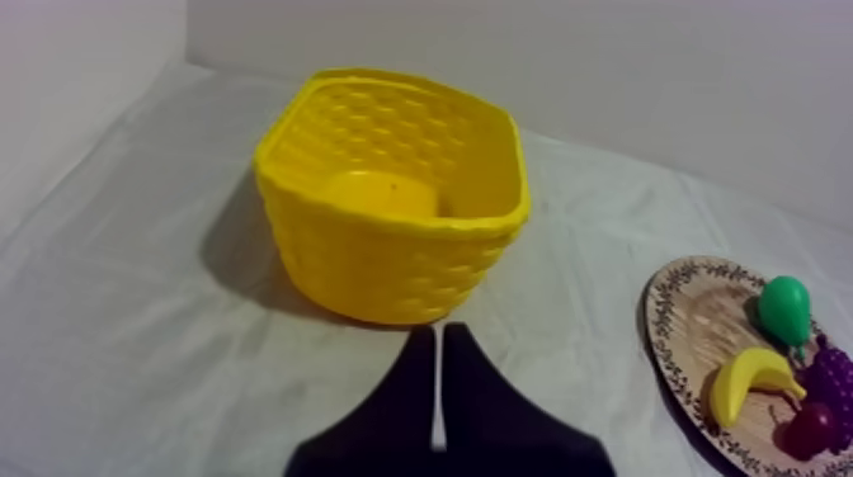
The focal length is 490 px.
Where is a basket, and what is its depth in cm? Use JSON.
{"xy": [389, 163], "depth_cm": 51.0}
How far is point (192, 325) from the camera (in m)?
0.321
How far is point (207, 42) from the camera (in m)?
0.625
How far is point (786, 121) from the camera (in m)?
0.658
